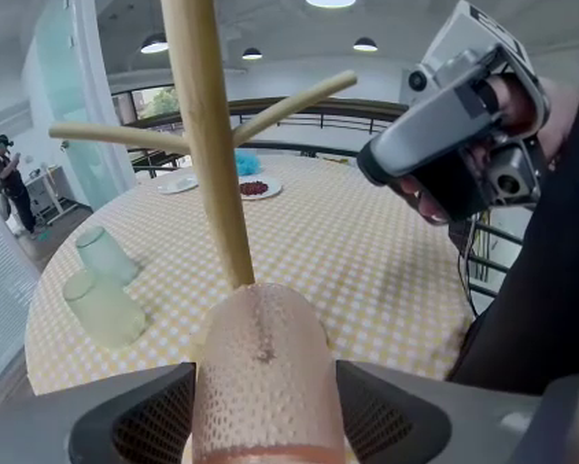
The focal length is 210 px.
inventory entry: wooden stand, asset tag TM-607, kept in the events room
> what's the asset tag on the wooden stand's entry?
TM-607
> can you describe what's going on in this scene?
a gripper is over a table with a checkered cloth, with a pinkish textured object and a wooden stand with pegs right in front of it. there are pale green cups lying on the left and plates further back, while a hand on the right holds another gripper-like device. the room is bright, with hanging lamps and a person off in the background.
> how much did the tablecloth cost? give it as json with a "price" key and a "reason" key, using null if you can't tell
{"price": null, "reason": "the photo doesn't show what the tablecloth cost"}
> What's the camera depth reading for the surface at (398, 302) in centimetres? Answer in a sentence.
I'd say 27.7 cm.
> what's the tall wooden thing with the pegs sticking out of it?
a mug tree
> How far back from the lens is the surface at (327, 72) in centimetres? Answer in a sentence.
I'd estimate 534.9 cm.
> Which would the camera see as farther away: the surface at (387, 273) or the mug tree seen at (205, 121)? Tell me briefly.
the surface at (387, 273)
